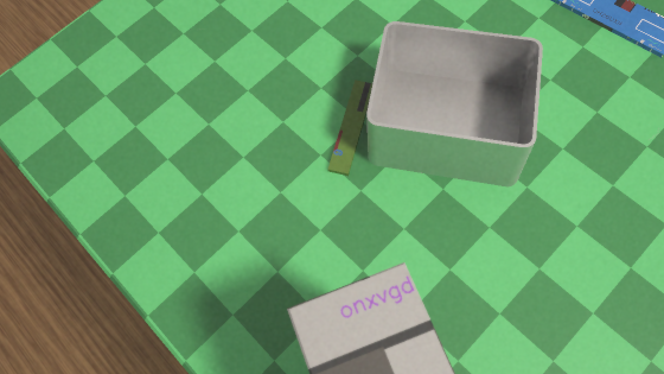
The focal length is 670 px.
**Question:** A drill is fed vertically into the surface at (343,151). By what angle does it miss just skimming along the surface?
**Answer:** 90 degrees

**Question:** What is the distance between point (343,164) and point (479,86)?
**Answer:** 10.3 centimetres

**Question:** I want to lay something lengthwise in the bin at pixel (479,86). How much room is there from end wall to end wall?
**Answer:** 8.7 centimetres

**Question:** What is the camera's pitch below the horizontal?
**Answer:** 67 degrees

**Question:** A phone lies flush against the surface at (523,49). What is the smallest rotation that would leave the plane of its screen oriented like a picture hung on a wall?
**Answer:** 0 degrees

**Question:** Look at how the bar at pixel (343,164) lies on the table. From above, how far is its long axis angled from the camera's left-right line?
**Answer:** 74 degrees

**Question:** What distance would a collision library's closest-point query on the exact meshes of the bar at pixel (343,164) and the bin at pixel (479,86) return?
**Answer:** 0.5 centimetres

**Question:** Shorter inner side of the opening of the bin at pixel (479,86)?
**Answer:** 6.7 centimetres

